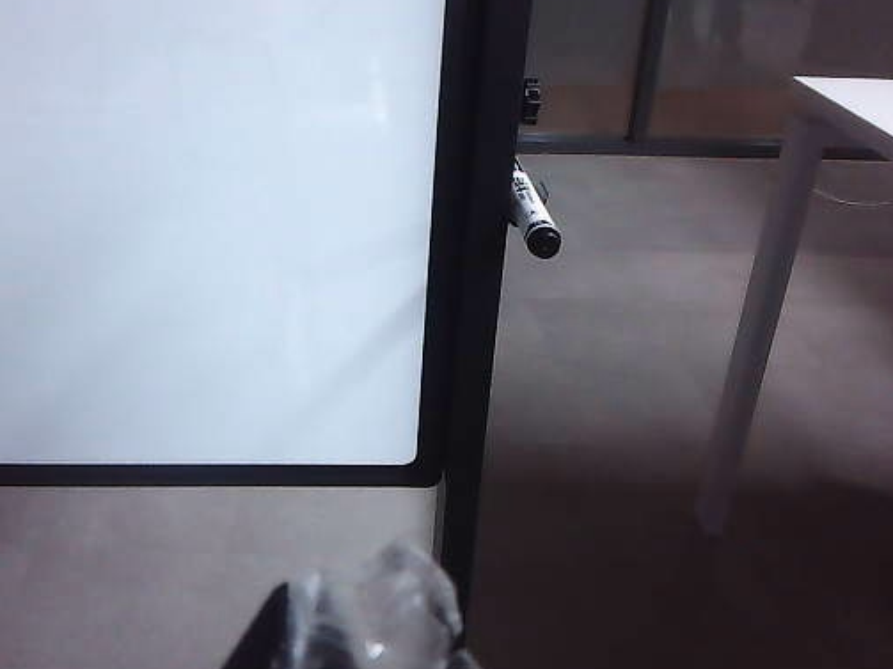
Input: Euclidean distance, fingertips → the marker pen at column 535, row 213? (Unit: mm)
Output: Roughly 296 millimetres.
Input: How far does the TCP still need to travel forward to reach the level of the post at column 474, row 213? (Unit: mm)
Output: Roughly 296 millimetres.
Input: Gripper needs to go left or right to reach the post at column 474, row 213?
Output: Right.
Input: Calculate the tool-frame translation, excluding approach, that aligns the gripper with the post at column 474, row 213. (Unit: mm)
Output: Right: 51 millimetres; down: 98 millimetres.
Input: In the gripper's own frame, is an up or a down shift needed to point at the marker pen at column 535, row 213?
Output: Down.
